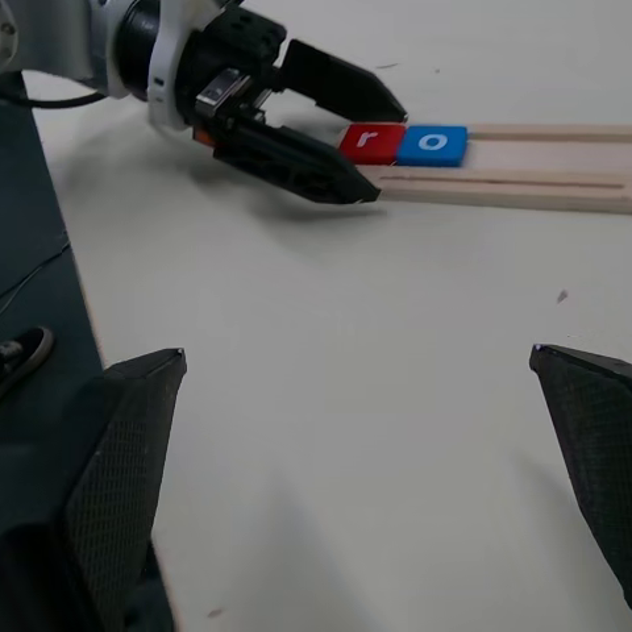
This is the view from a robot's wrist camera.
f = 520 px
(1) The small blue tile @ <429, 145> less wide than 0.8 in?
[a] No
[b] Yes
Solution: [a]
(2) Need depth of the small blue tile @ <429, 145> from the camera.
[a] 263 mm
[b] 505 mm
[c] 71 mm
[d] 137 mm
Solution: [a]
